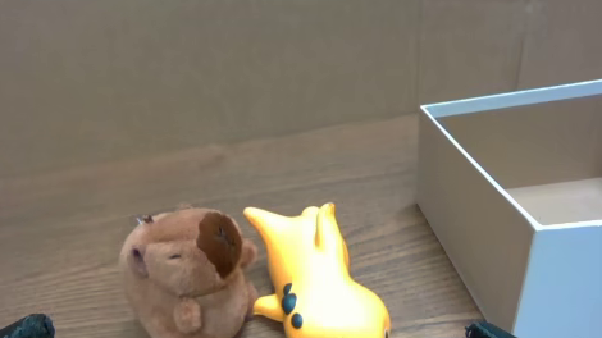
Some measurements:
If the arm picks up objects in order from the left of the image to the right, which does it grab first, the yellow toy or the brown plush animal?
The brown plush animal.
To push the brown plush animal toward the yellow toy, should I put my hand on the right or left side of the brown plush animal, as seen from the camera?
Left.
